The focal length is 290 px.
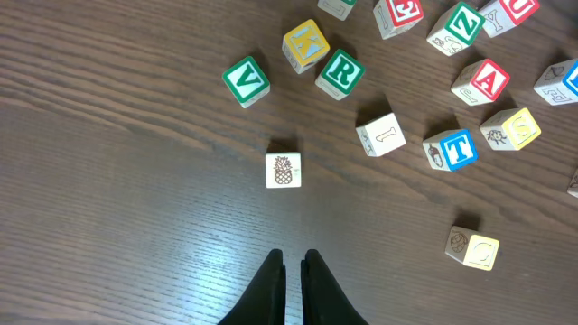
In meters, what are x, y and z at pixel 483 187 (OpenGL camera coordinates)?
(0.199, -0.025, -0.301)

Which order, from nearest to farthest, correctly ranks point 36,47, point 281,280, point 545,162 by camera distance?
point 281,280, point 36,47, point 545,162

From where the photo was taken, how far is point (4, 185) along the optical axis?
0.262 metres

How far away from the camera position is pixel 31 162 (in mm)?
263

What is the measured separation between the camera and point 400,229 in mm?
296

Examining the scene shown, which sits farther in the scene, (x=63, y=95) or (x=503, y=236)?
(x=503, y=236)

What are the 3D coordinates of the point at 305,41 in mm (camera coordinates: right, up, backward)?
(13, 103, -247)

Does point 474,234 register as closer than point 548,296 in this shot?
Yes

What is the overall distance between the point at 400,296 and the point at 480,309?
91mm

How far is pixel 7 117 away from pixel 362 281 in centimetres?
36.4

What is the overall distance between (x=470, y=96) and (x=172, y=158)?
28.9 centimetres

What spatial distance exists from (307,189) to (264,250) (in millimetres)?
73

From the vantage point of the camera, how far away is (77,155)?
266 millimetres

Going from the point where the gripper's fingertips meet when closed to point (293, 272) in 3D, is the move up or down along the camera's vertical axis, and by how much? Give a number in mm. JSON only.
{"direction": "down", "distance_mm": 74}

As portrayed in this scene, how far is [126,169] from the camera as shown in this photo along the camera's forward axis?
270 mm

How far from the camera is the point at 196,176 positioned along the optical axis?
0.276 metres

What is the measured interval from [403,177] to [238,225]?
169mm

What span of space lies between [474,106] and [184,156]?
291 mm

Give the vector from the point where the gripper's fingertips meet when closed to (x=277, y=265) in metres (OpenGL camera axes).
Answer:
(-0.003, 0.005, 0.014)

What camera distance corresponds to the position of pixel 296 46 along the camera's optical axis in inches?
9.72

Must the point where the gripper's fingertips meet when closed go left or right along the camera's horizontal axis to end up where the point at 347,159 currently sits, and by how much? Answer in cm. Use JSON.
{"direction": "right", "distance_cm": 5.6}

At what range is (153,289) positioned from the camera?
27.8cm

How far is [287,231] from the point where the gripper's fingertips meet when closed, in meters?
0.194

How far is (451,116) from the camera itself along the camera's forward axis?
29.4 centimetres

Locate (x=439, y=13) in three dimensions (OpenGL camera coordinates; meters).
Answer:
(0.147, 0.147, -0.287)

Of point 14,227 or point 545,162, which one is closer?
point 14,227

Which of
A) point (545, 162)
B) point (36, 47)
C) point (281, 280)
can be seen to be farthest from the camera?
point (545, 162)
